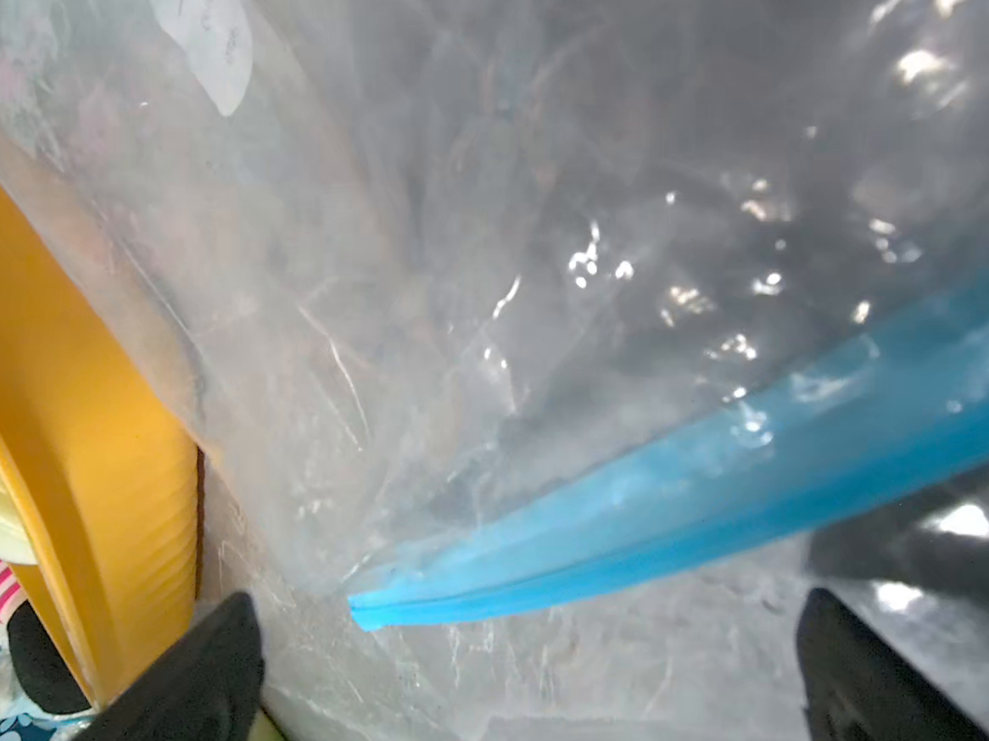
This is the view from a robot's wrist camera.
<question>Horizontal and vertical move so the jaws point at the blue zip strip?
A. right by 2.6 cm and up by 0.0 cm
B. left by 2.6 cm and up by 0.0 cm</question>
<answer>A. right by 2.6 cm and up by 0.0 cm</answer>
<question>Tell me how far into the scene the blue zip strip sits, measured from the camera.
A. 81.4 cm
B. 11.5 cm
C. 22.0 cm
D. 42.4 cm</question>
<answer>B. 11.5 cm</answer>
